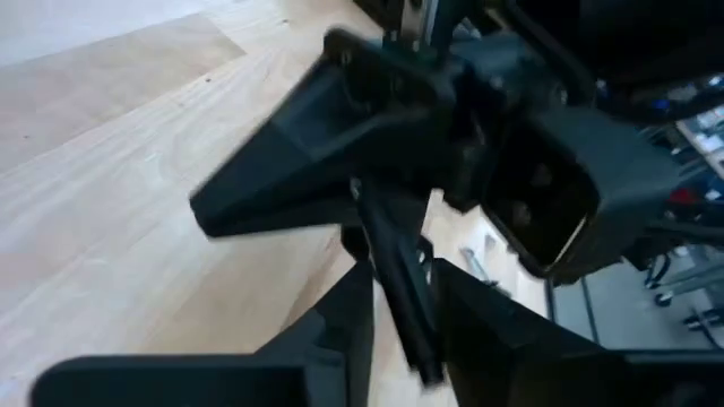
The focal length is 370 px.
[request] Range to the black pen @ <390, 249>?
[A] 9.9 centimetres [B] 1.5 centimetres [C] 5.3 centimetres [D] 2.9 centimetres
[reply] A
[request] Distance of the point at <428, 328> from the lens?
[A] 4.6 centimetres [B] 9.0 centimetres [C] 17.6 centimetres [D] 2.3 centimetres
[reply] B
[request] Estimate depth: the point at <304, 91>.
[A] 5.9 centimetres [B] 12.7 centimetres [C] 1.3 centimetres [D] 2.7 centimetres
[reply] B
